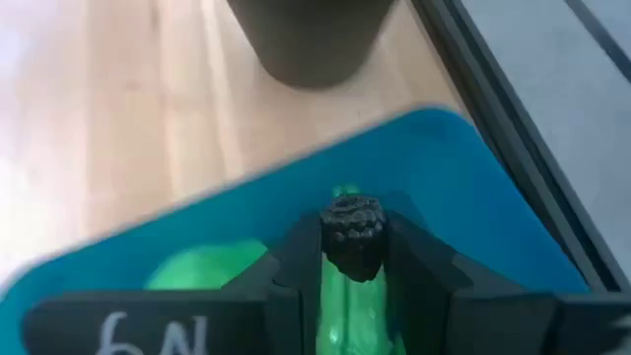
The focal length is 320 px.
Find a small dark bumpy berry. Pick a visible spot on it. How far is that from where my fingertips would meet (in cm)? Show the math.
Where the fingertips would meet: pixel (345, 230), depth ≈ 10.9 cm
Small dark bumpy berry: pixel (353, 217), depth ≈ 10.3 cm
Ahead = object depth − fingertip depth = 10.3 − 10.9 = -0.6 cm
Right of the fingertips ≈ 0.2 cm
Down from the fingertips ≈ -0.5 cm
Total distance = √(ahead² + right² + down²) = √((-0.6)² + 0.2² + (-0.5)²) = 0.8 cm
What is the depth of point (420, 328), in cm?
7.0
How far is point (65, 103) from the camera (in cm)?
21.0
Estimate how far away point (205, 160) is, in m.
0.197
